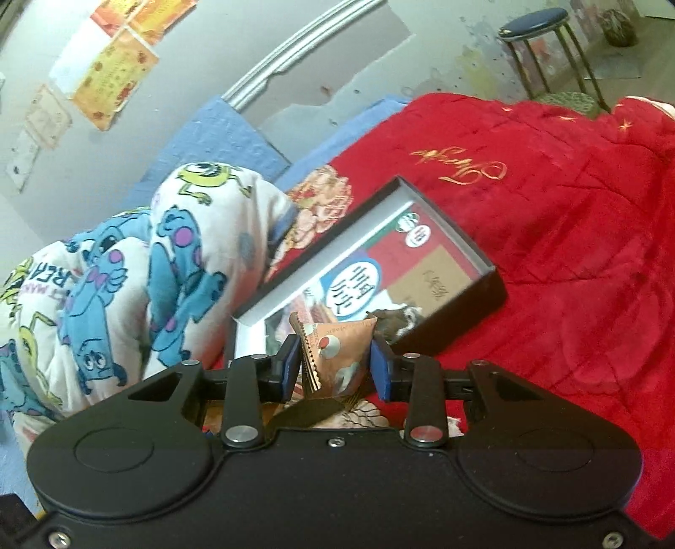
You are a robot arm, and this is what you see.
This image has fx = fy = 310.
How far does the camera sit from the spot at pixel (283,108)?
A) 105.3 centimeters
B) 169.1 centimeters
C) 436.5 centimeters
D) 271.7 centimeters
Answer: A
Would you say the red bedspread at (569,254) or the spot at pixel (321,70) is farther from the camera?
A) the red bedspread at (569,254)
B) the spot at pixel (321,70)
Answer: B
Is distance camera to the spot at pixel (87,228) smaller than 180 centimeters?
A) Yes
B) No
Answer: A
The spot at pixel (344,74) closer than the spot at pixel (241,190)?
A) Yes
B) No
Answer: B
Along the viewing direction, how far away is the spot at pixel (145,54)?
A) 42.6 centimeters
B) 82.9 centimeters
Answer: B
